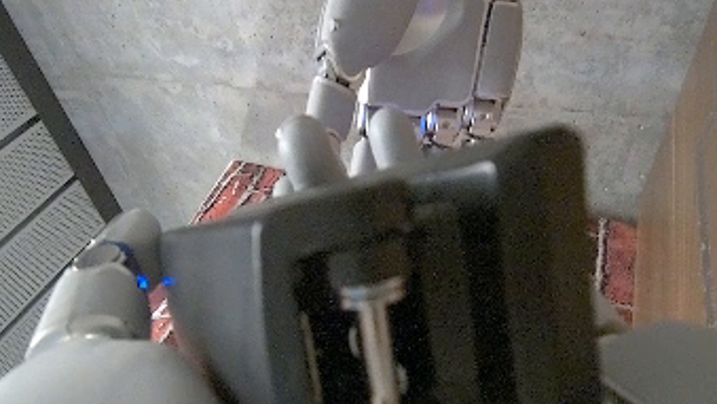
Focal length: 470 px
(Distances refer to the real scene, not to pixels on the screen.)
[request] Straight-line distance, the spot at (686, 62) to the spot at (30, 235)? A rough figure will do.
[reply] 1580 mm
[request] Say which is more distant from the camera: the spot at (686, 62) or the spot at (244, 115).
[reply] the spot at (244, 115)
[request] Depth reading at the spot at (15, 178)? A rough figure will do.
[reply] 1291 mm
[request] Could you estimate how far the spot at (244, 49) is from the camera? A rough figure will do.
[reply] 1059 mm
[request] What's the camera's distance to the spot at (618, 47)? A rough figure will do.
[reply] 825 mm
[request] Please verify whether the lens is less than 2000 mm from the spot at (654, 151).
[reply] yes
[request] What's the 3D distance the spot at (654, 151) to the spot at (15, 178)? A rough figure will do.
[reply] 1536 mm
